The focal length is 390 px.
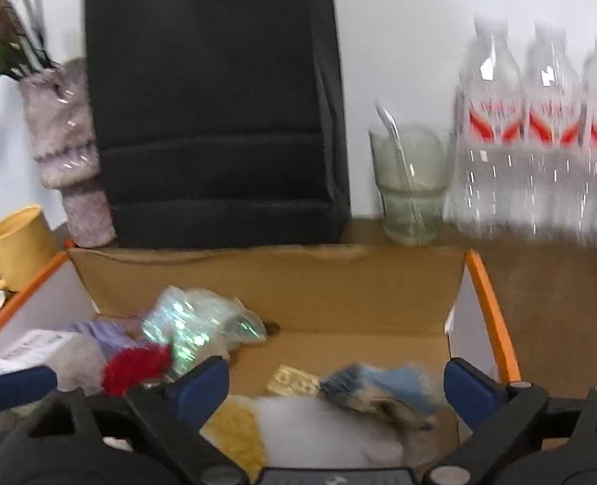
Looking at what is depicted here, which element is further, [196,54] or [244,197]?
[244,197]

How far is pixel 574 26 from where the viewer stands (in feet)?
0.918

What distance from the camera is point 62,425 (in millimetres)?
71

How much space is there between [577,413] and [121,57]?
0.417 m

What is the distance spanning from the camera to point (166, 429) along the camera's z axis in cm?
6.9

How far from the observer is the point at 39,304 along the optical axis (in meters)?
0.266

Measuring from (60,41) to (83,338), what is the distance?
490mm

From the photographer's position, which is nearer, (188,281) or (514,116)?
(188,281)

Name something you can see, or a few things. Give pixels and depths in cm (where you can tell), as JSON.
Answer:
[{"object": "blue cloth", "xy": [382, 391]}, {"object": "glass", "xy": [410, 180]}, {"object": "plush", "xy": [327, 432], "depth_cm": 15.8}]

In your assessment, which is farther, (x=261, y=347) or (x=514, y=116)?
(x=514, y=116)

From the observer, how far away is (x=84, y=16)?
30.9 centimetres

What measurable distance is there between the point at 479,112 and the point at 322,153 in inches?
5.95

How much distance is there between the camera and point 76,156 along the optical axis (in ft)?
1.319

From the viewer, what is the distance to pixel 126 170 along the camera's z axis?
0.380 m

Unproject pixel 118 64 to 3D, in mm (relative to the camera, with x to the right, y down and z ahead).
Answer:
(-181, -178, 328)

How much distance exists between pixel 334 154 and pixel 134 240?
0.248m

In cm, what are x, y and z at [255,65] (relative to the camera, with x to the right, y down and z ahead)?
(-3.8, -14.5, 29.6)

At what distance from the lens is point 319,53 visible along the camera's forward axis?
0.911 ft
